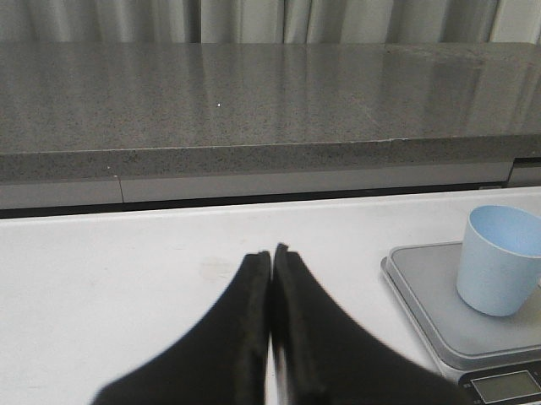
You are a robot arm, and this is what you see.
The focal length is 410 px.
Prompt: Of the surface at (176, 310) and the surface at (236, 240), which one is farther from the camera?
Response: the surface at (236, 240)

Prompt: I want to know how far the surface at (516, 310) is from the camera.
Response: around 38.3cm

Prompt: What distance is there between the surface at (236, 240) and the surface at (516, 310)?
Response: around 31.1cm

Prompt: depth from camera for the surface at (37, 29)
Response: around 101.0cm

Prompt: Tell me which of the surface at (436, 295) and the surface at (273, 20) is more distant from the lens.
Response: the surface at (273, 20)

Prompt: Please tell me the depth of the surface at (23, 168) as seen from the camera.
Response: around 52.2cm

